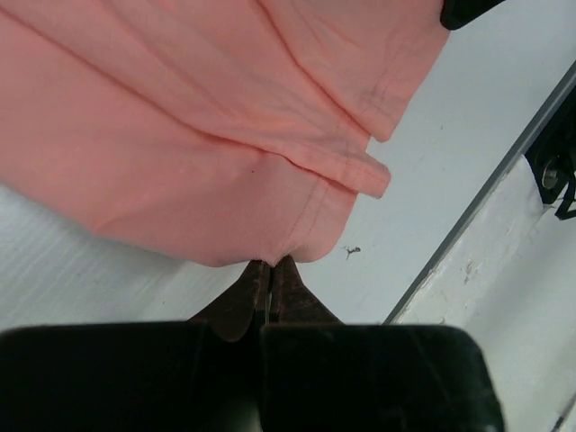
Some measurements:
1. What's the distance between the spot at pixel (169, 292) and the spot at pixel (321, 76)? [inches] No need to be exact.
Approx. 6 inches
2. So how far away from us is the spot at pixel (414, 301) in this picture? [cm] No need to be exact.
Approx. 29 centimetres
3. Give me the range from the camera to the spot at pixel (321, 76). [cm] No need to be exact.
Approx. 19 centimetres
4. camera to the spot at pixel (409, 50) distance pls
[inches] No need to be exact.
Approx. 8 inches
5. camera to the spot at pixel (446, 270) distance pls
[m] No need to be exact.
Approx. 0.30 metres
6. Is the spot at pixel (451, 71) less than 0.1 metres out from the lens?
No
